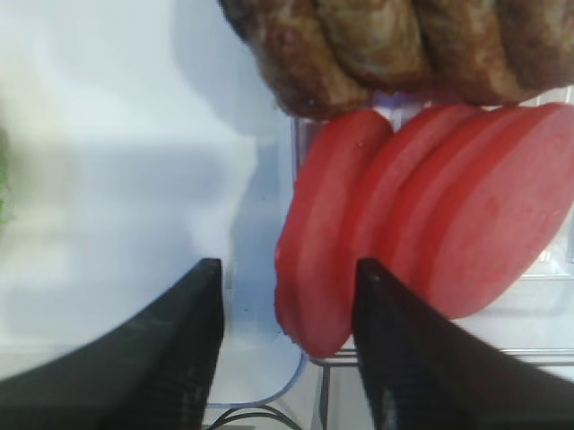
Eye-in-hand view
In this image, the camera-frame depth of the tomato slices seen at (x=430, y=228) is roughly 13 centimetres.
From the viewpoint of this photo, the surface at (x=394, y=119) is 17 centimetres away.
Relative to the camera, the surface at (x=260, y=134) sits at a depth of 18 centimetres.
